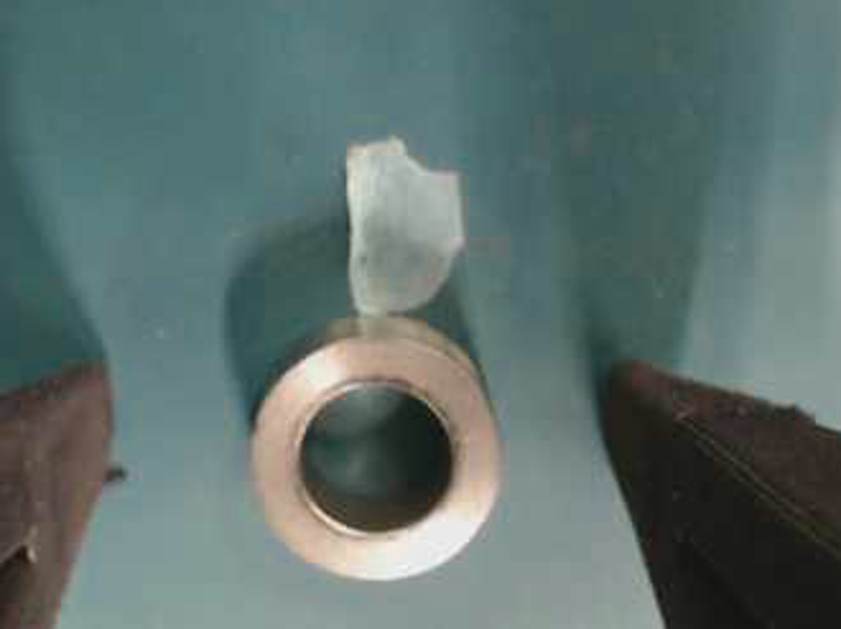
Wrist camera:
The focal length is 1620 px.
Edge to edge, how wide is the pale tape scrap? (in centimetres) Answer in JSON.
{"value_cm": 1.0}
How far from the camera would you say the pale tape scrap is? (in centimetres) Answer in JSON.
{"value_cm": 14.7}
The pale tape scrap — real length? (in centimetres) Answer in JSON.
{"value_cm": 1.5}
